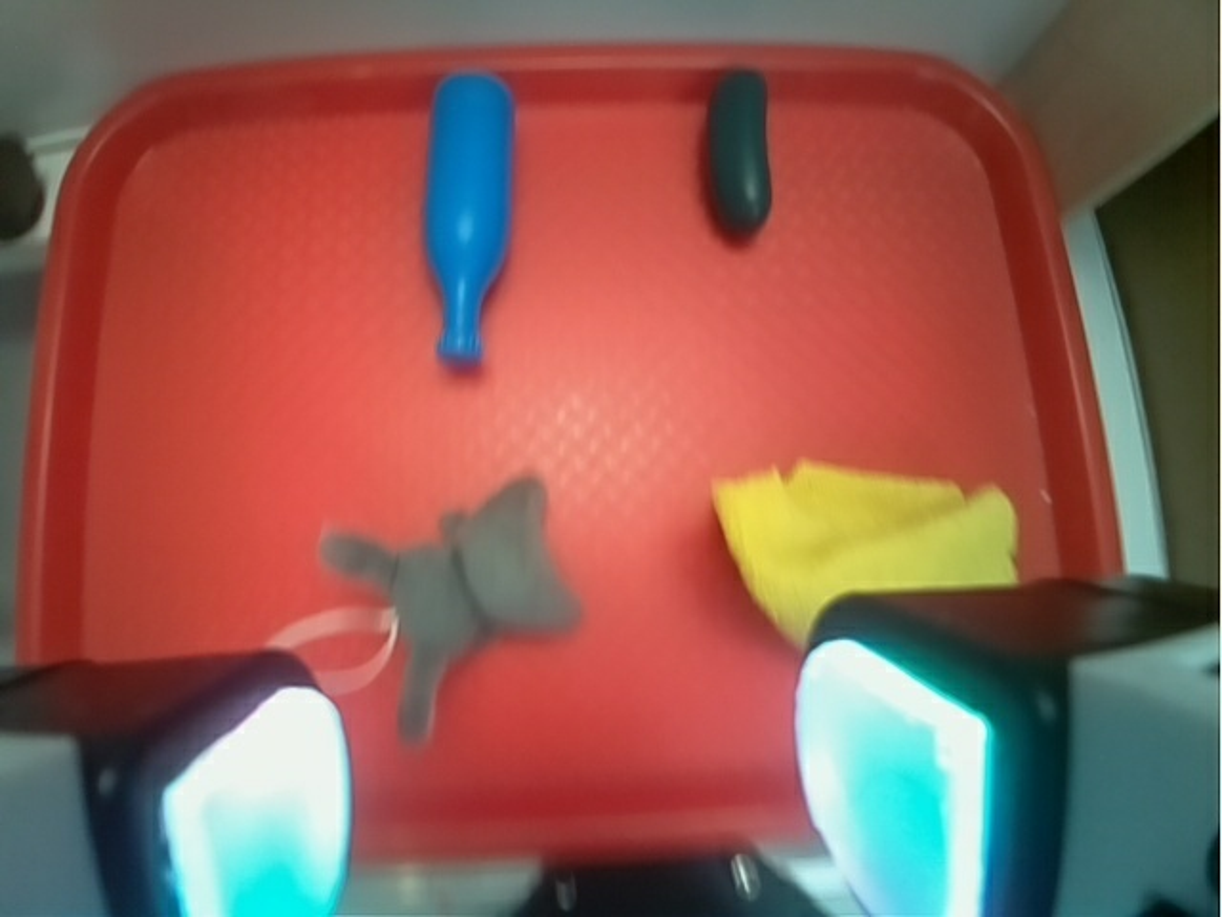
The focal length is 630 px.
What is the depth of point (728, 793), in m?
0.215
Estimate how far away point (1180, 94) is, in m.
0.172
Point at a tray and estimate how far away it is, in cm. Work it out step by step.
Location: (243, 392)
Edges: (564, 50), (572, 857)
Apparent span = √((572 − 564)² + (857 − 50)²) = 807 px
Actual span ≈ 30.4 cm
Distance from the camera = focal length × actual span ÷ apparent span = 630 × 30.4 ÷ 807 = 23.7 cm
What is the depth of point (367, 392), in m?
0.240
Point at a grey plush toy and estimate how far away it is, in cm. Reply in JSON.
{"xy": [478, 587], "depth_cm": 20.6}
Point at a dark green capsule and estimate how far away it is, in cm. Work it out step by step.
Location: (739, 96)
Edges: (709, 154), (766, 151)
Apparent span = √((766 − 709)² + (154 − 151)²) = 57 px
Actual span ≈ 2.2 cm
Distance from the camera = focal length × actual span ÷ apparent span = 630 × 2.2 ÷ 57 = 24.3 cm
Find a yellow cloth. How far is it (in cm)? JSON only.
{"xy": [816, 535], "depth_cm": 18.8}
